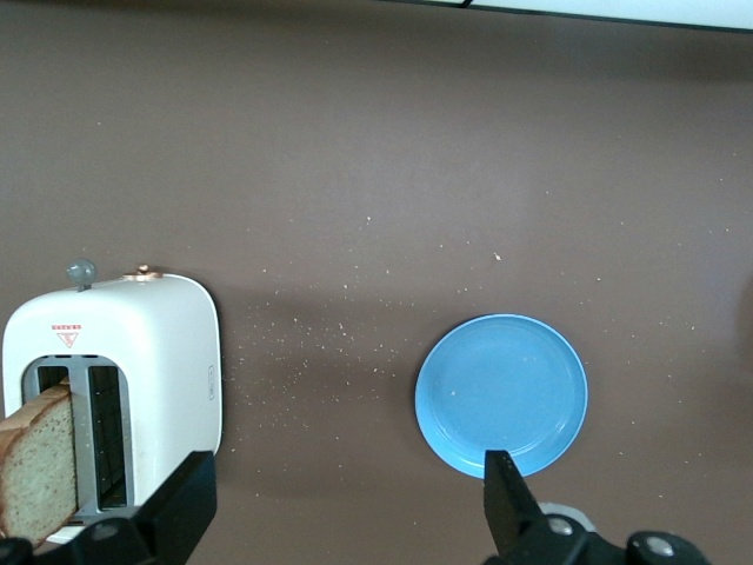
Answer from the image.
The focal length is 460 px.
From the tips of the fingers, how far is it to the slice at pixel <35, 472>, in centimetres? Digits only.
31.4

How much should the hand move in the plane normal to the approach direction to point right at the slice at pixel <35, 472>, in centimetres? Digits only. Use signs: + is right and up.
(-24.9, -9.2)

